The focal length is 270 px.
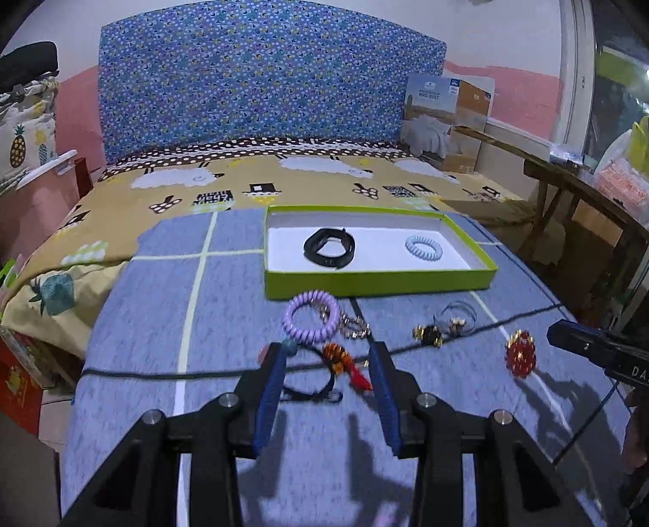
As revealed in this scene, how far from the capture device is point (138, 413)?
5.12 inches

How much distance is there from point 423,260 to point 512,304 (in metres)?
0.136

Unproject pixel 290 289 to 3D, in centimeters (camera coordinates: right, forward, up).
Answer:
(-3.2, 24.5, -2.5)

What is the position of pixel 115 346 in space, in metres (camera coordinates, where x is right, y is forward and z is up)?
(-0.184, 0.170, -0.069)

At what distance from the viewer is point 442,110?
3.570 feet

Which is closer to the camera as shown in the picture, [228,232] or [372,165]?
[228,232]

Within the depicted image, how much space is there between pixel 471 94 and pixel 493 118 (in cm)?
29.4

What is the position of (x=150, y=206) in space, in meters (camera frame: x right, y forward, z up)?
(-0.441, 0.561, 0.153)

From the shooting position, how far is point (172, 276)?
260 mm

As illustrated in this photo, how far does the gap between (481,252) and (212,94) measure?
1.316 meters

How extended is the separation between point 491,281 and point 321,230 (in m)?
0.230

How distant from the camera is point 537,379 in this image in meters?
0.180

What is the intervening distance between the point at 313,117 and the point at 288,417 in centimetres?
142.3

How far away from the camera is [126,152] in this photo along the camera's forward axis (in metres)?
0.989

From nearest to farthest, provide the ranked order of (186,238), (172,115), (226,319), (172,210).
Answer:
(226,319) < (186,238) < (172,210) < (172,115)

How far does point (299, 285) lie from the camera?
0.243m

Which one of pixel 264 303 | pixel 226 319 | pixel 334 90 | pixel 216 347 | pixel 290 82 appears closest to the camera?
pixel 216 347

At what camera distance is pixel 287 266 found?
295mm

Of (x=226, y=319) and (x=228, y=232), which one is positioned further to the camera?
(x=228, y=232)

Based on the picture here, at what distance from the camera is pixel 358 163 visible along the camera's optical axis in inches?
42.33

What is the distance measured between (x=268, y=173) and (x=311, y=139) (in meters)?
0.628

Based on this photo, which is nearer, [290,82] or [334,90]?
[290,82]

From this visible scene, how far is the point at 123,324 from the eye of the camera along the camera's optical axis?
0.632 feet
